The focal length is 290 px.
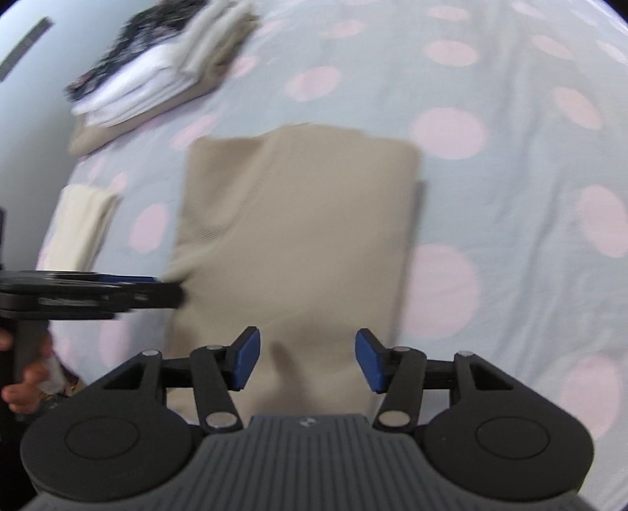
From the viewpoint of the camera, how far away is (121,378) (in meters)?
0.067

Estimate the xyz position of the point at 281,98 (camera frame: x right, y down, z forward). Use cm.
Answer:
(-3.6, -19.8, 31.0)

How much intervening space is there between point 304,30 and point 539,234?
0.452m

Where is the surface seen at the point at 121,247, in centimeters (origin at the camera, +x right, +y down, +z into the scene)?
(-25.4, -2.3, 33.4)

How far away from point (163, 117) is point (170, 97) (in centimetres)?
4.7

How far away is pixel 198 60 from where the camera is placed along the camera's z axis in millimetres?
326

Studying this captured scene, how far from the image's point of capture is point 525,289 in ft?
0.513

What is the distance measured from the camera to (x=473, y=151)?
20.5 centimetres

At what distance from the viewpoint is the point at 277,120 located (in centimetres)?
29.6

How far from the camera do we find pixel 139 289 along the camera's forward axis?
0.185 m

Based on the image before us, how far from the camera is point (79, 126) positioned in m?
0.509

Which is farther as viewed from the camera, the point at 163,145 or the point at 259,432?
the point at 163,145

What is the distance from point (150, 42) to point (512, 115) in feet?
1.545

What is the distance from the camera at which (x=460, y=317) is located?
6.65 inches

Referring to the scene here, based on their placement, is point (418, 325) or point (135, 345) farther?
point (135, 345)

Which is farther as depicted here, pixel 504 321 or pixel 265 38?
pixel 265 38

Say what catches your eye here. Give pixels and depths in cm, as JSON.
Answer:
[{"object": "bed", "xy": [261, 78], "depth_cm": 34.5}]

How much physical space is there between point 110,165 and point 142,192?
7.53 inches
